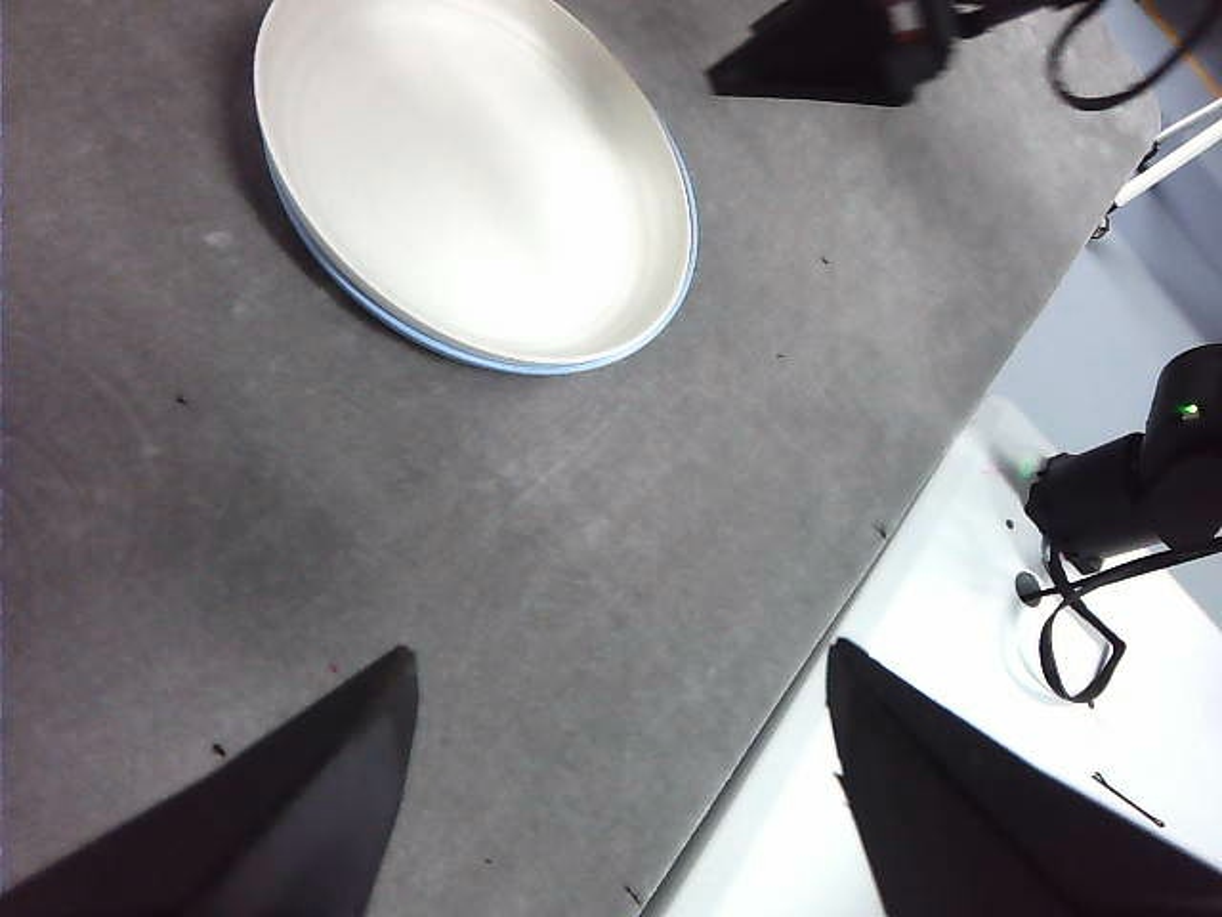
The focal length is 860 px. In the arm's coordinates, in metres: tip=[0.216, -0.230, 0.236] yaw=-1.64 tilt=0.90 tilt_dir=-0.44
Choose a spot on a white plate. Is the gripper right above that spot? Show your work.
White plate: pixel (478, 167)
Going straight down, the gripper lands at: (371, 798)
Gap right in the picture ≈ 0.012 m
Gap up in the picture ≈ 0.275 m
Picture right, in the arm's axes = (cos(yaw), sin(yaw)) = (cos(-1.64), sin(-1.64)) = (-0.069, -0.998)
Picture up, in the arm's axes = (-sin(yaw), cos(yaw)) = (0.998, -0.069)
Move = gap right × picture right + gap up × picture up = 0.012 × (-0.069, -0.998) + 0.275 × (0.998, -0.069) = (0.274, -0.031) m
Target = tip + move = (0.216, -0.230) + (0.274, -0.031) = (0.490, -0.261) m
Length of the move = √(0.274² + (-0.031)²) = 0.276 m
Lined up (within 0.02 m)? 0.276 ≥ 0.02, so no
